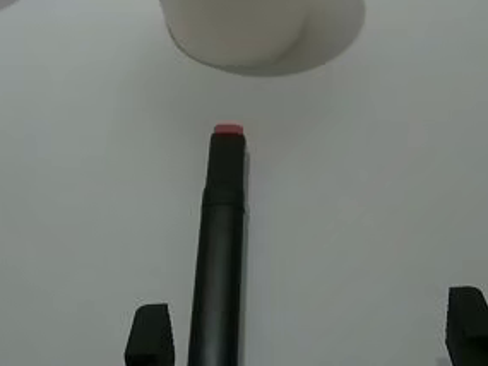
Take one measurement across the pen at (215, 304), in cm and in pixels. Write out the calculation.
Real span ~ 1.5 cm
Opposite edges: (194, 303), (240, 306)
Apparent span = sqrt((240 - 194)**2 + (306 - 303)**2) = 46 px
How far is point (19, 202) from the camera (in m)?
0.246
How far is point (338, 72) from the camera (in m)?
0.296
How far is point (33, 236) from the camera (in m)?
0.238
